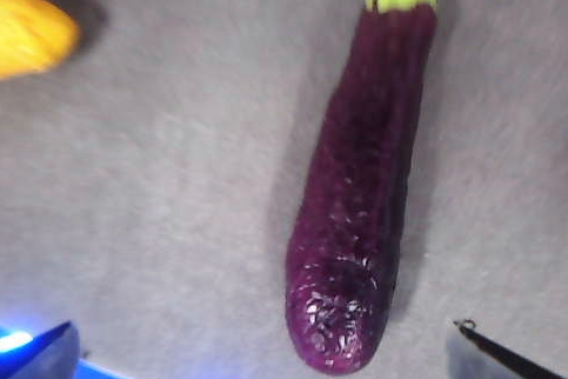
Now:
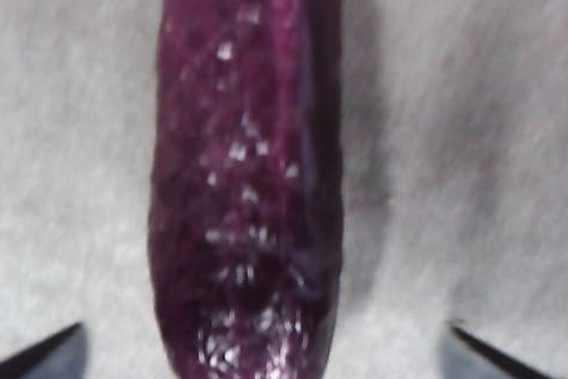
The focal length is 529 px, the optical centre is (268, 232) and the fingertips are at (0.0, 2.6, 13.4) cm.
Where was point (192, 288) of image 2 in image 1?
[314, 282]
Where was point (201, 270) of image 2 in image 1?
[321, 272]
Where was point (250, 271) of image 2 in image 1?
[348, 277]
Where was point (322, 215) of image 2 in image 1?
[390, 254]
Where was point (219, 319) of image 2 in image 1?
[327, 301]
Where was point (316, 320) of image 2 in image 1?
[380, 311]
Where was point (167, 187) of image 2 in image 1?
[306, 228]
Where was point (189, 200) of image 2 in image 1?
[320, 235]
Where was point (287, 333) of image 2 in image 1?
[364, 315]
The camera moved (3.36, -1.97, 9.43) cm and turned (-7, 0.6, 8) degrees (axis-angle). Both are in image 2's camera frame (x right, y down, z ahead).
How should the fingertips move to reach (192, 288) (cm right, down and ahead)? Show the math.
In image 1: (314, 282)
Lens distortion: small
Without the rotation = (314, 282) rotated by (7, -0.6, -8) degrees = (310, 211)
Disparity in x = 310 - 192 = 118 px
Pixels from centre = 310 - 268 = 42 px
Depth = (focal length × move right - pixels from centre × move ahead) / disparity = (529 × 3.36 - 42 × 9.43) / 118 = (1777.44 - 396.06) / 118 = 1381.38 / 118 = 11.7 cm
Right of the camera = (x - centre x) × depth / focal length = (192 - 268) × 11.7 / 529 = -1.7 cm
Down from the camera = (y - centre y) × depth / focal length = (288 - 232) × 11.7 / 529 = 1.2 cm
Offset = (right, down, depth) - fingertips = (-1.7, 1.2, 11.7) - (0.0, 2.6, 13.4) = (-1.7, -1.4, -1.7) cm
Between the fingers? no
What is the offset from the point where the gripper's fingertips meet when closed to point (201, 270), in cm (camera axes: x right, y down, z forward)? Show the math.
In image 1: (321, 272)
Lens distortion: small
Without the rotation = (321, 272) rotated by (7, -0.6, -8) degrees = (316, 200)
Disparity in x = 316 - 201 = 115 px
Pixels from centre = 316 - 268 = 48 px
Depth = (focal length × move right - pixels from centre × move ahead) / disparity = (529 × 3.36 - 48 × 9.43) / 115 = (1777.44 - 452.64) / 115 = 1324.8 / 115 = 11.5 cm
Right of the camera = (x - centre x) × depth / focal length = (201 - 268) × 11.5 / 529 = -1.5 cm
Down from the camera = (y - centre y) × depth / focal length = (270 - 232) × 11.5 / 529 = 0.8 cm
Offset = (right, down, depth) - fingertips = (-1.5, 0.8, 11.5) - (0.0, 2.6, 13.4) = (-1.5, -1.8, -1.9) cm
Between the fingers? no
